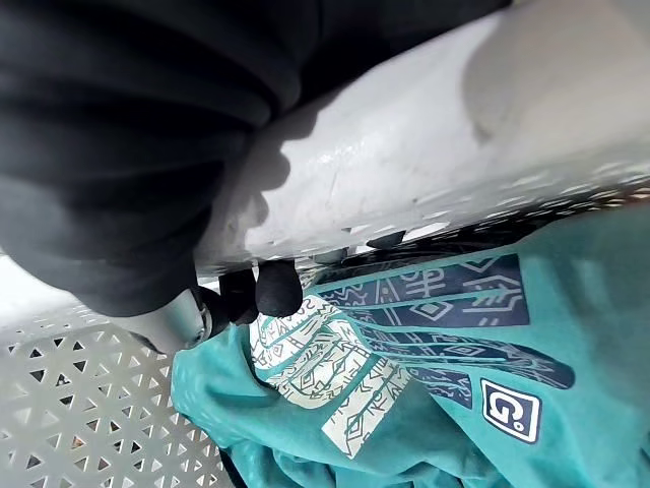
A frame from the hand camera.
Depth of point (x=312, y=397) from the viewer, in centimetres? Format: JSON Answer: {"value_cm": 17.8}
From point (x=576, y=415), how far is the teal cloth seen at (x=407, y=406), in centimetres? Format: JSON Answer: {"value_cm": 8.2}
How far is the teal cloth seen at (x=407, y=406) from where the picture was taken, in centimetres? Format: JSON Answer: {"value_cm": 17.6}
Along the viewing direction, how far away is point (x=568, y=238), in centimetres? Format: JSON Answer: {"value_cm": 9.6}
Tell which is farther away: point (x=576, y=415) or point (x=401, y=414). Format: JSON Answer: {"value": "point (x=401, y=414)"}
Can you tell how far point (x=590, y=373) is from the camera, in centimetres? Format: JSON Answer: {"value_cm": 10.3}
